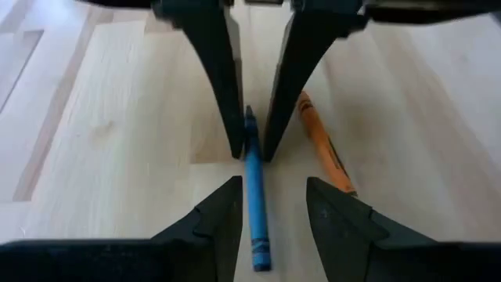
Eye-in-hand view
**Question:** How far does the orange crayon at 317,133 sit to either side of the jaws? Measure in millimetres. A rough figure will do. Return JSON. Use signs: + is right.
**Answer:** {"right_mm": 26}

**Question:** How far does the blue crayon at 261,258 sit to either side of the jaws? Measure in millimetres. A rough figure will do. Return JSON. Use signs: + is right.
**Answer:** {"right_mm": -6}

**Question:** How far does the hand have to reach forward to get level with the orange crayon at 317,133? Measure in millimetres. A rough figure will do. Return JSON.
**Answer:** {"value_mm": 40}

